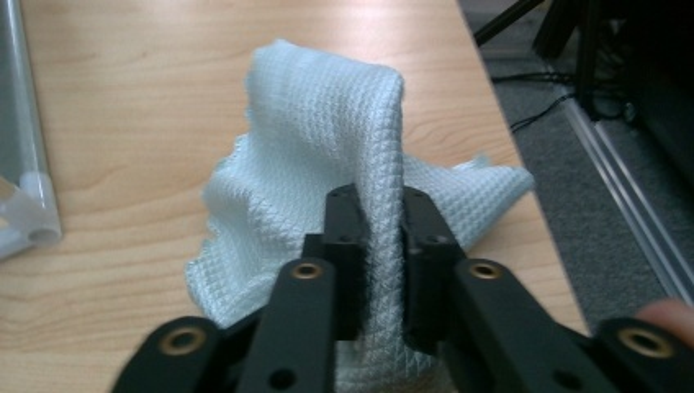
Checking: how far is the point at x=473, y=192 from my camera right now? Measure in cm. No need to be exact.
about 11 cm
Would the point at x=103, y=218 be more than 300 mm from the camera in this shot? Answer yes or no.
no
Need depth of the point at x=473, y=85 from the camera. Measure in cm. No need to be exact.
about 21 cm
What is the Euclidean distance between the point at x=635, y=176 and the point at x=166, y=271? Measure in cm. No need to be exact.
about 131 cm
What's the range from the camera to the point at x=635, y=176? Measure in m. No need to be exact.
about 1.05 m
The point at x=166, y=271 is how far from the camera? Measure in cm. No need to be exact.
about 14 cm
